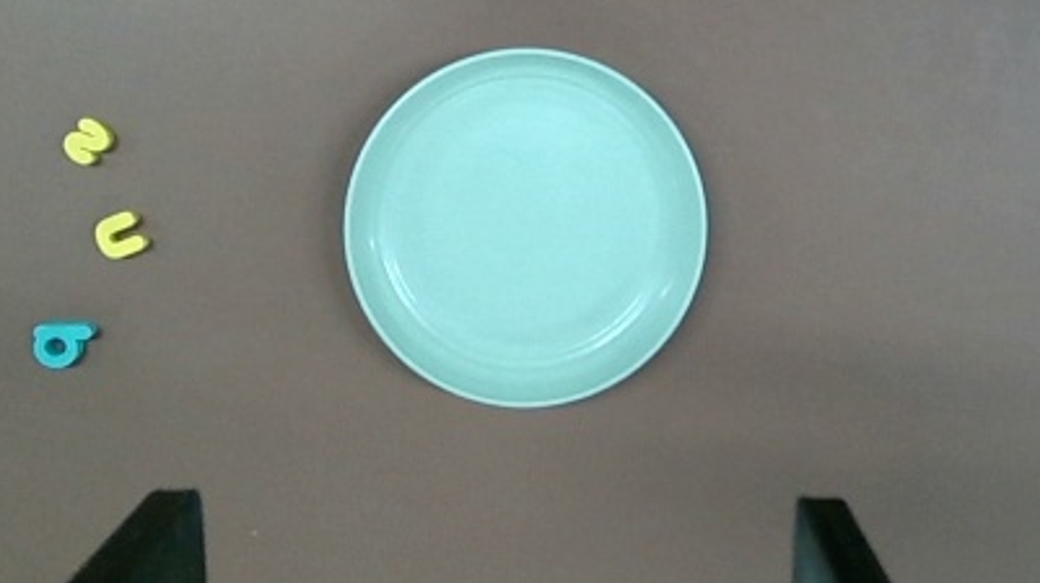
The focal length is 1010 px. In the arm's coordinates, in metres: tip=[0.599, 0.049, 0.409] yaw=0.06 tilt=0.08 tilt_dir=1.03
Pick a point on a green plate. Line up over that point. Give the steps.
Green plate: pixel (525, 221)
Spot straight below the gripper: (515, 225)
Error right in the image ≈ 0.006 m
Error up in the image ≈ 0.003 m
Image right, in the arm's axes = (cos(yaw), sin(yaw)) = (cos(0.06), sin(0.06)) = (0.998, 0.060)
Image up, in the arm's axes = (-sin(yaw), cos(yaw)) = (-0.060, 0.998)
Move = error right × image right + error up × image up = 0.006 × (0.998, 0.060) + 0.003 × (-0.060, 0.998) = (0.006, 0.003) m
Goal = tip + move = (0.599, 0.049) + (0.006, 0.003) = (0.605, 0.052) m
Distance to move = √(0.006² + 0.003²) = 0.007 m
Lined up before moving (within 0.02 m)? 0.007 < 0.02, so yes
